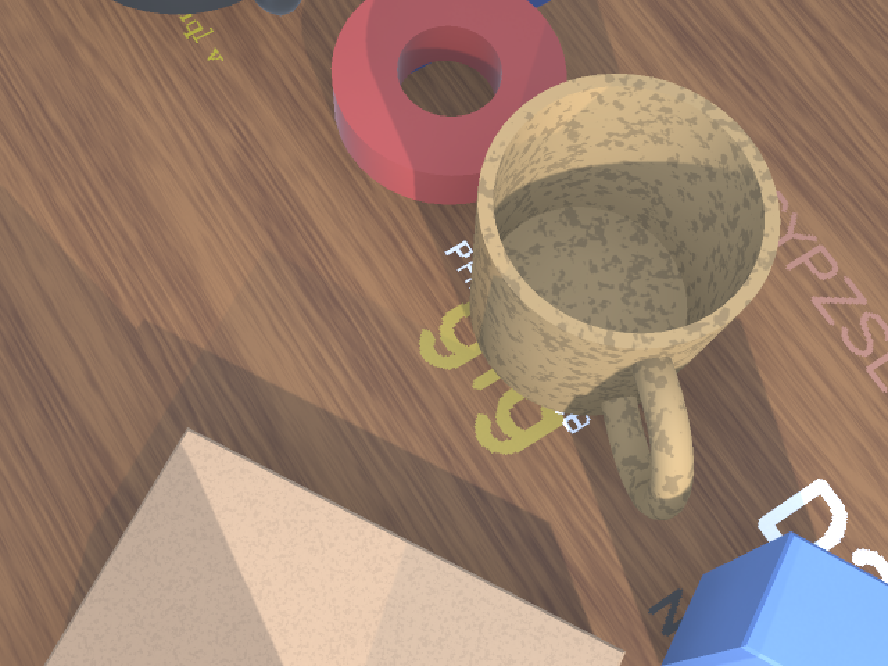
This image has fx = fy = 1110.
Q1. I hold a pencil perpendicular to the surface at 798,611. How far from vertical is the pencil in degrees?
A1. 0

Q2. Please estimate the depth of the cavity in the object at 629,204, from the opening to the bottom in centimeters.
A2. 6.3

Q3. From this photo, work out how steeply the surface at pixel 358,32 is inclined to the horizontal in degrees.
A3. 0

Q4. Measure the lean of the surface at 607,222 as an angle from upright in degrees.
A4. 90

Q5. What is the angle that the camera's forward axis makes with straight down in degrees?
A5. 20

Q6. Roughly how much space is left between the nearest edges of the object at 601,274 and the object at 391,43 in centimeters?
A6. 0.9

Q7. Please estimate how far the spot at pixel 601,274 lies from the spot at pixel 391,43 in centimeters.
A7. 9.5

